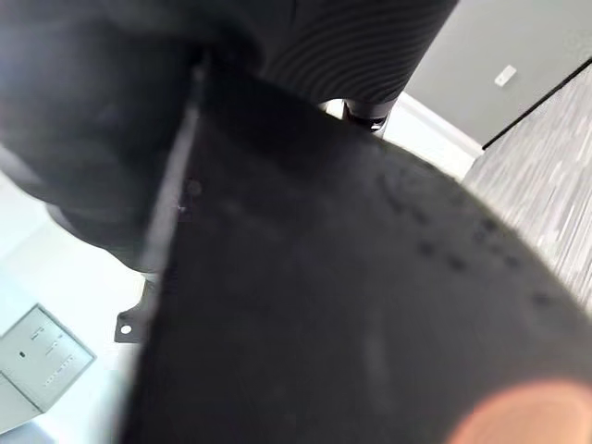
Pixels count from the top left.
Relative to the camera, point x=309, y=27 sits at a depth of 6.3 centimeters.
Relative to the camera, point x=451, y=344 sits at a depth of 7.1 centimeters.
Relative to the camera, point x=120, y=257 sits at a depth of 7.9 centimeters.
Relative to the camera, point x=339, y=141 sits at a depth of 7.3 centimeters.
Relative to the camera, point x=472, y=213 sits at a depth of 9.3 centimeters.
Relative to the camera, point x=349, y=413 sits at a depth of 6.0 centimeters.
